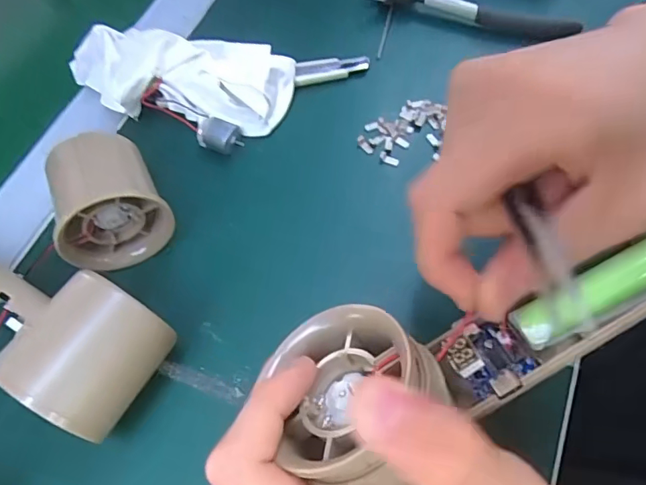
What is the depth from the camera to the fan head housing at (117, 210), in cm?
26.1
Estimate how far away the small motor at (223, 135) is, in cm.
30.2
